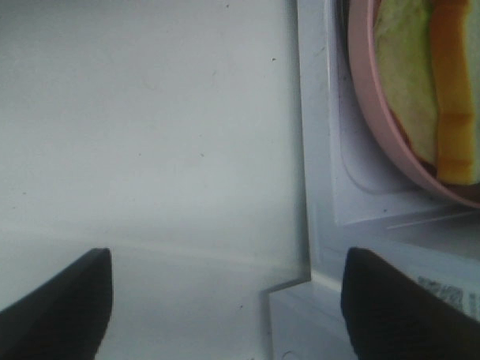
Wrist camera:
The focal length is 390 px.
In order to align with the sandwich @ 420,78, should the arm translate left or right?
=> right
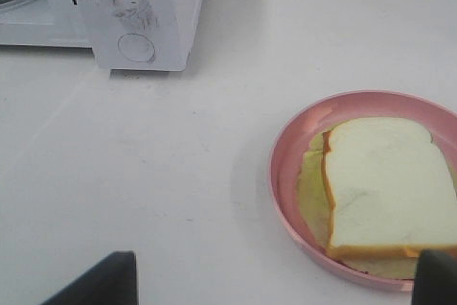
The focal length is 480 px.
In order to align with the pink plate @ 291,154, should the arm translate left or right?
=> right
